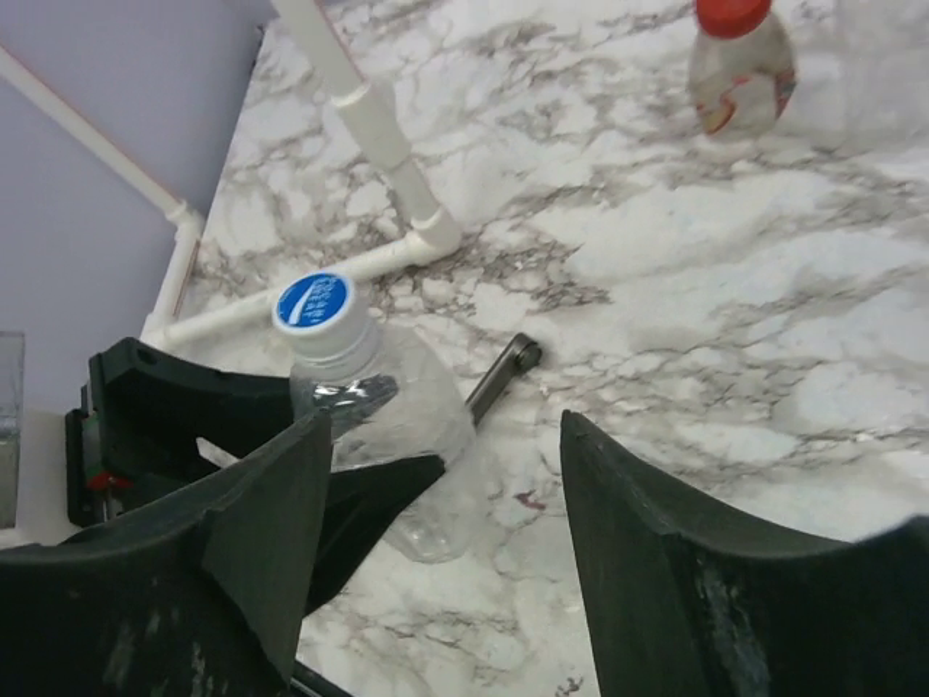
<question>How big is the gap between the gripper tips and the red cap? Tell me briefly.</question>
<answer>The gap from the gripper tips to the red cap is around 29.4 centimetres.</answer>
